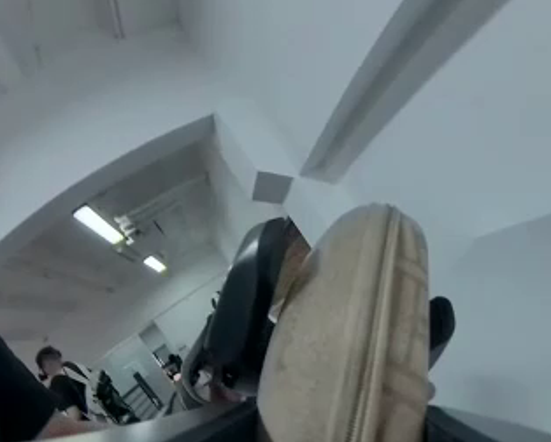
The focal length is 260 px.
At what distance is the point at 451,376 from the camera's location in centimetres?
33.3

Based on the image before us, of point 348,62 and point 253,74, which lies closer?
point 348,62

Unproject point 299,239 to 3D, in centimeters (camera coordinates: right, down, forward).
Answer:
(21.7, 16.8, 248.4)

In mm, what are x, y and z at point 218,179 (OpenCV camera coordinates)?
(-724, -527, 3475)

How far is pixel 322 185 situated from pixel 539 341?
4.451 ft

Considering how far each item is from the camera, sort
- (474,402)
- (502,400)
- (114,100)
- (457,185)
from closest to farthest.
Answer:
1. (502,400)
2. (474,402)
3. (457,185)
4. (114,100)

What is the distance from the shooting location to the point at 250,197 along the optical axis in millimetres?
1871

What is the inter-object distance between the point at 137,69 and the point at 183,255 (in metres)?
4.66

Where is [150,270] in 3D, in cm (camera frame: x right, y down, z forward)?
(-275.8, 99.3, 566.1)

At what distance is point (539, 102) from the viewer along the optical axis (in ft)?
1.60

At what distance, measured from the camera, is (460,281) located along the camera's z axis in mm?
643

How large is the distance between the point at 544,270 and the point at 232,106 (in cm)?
169.6

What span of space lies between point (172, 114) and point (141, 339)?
5117mm

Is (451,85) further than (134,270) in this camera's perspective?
No

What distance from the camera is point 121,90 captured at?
5.391ft

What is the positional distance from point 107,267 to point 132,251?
1315 mm

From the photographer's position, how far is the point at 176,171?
3913 mm

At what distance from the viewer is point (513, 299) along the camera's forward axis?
387mm

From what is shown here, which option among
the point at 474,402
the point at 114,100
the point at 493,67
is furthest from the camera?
the point at 114,100

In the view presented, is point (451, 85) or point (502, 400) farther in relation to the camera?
point (451, 85)

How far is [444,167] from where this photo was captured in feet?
2.84

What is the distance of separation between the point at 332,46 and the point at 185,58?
4.385 feet

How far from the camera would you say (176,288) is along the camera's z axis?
564.1 centimetres
